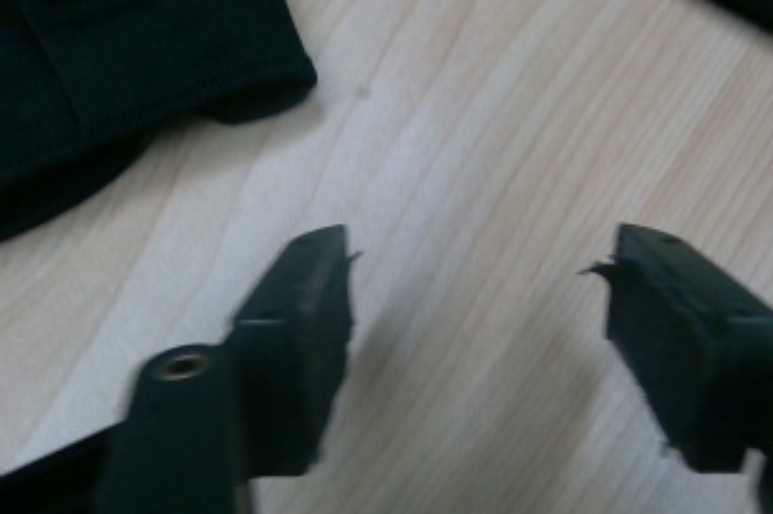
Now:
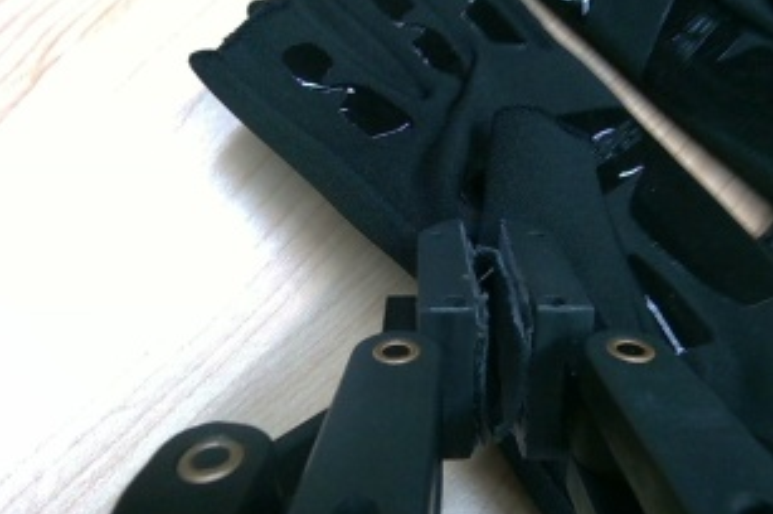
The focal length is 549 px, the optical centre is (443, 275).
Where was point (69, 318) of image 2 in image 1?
hidden
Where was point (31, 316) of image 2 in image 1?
hidden
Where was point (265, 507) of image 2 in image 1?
on the gripper
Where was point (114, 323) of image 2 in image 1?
hidden
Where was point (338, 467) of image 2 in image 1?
on the gripper
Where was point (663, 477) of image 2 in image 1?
on the gripper
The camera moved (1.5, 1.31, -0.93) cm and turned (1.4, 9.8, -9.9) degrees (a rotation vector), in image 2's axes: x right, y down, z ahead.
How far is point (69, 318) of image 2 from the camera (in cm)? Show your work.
Same point in image 1: hidden, so can't triangulate
Depth by eye ≈ 11.0 cm
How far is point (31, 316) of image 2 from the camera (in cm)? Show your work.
Same point in image 1: hidden, so can't triangulate
Depth by eye ≈ 10.9 cm
